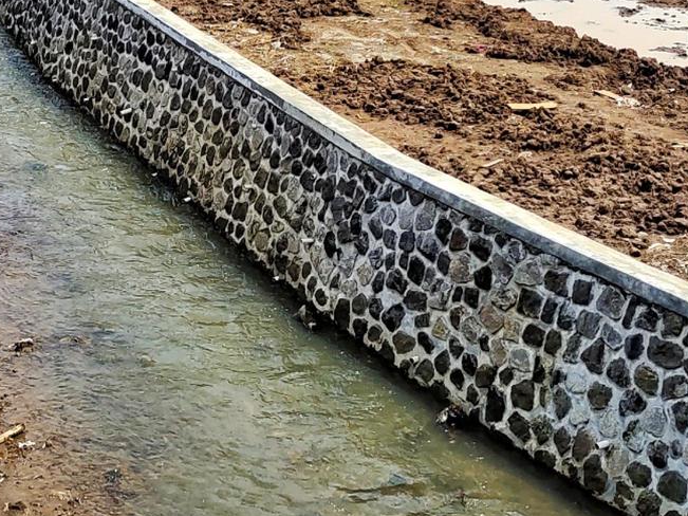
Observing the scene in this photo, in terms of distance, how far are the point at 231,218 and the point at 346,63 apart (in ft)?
7.31

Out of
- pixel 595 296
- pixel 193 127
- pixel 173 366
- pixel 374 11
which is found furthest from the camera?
pixel 374 11

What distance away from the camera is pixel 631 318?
9.13 m

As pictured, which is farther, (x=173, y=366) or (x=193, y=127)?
(x=193, y=127)

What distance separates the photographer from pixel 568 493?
9.71 meters

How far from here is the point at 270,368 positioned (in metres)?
11.2

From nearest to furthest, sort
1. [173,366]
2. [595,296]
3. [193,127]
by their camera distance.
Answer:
[595,296] < [173,366] < [193,127]

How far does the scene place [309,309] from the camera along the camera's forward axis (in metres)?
11.9

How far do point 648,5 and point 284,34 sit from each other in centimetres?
559

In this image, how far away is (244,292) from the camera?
12400 millimetres

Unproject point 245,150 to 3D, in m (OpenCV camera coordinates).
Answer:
(-0.96, -1.04, 12.84)

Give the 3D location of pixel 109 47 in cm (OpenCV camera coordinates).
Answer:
(-278, -249, 1553)

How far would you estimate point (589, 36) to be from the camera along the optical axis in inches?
643

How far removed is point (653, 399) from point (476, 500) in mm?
1493

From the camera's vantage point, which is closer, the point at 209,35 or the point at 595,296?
the point at 595,296

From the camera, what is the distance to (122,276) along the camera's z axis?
12.6m

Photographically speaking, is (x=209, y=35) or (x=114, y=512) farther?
(x=209, y=35)

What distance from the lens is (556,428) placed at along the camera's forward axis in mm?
9750

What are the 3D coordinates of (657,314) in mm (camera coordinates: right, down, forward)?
(2001, 354, 8970)

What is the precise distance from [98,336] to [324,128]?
268cm

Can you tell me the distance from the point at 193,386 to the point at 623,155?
427cm

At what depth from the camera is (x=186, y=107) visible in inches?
546

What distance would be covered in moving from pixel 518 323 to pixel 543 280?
1.33 feet
